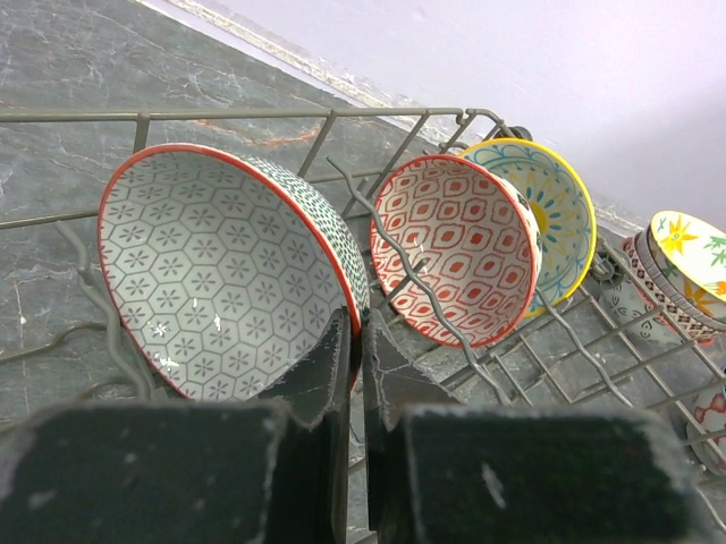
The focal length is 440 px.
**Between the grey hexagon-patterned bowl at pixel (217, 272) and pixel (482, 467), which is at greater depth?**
grey hexagon-patterned bowl at pixel (217, 272)

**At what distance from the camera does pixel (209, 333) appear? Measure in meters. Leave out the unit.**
0.192

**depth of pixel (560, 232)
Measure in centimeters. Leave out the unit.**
30.7

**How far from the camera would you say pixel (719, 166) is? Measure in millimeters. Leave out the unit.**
508

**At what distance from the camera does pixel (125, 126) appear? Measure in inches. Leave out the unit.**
11.3

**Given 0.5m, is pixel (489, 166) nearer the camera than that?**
yes

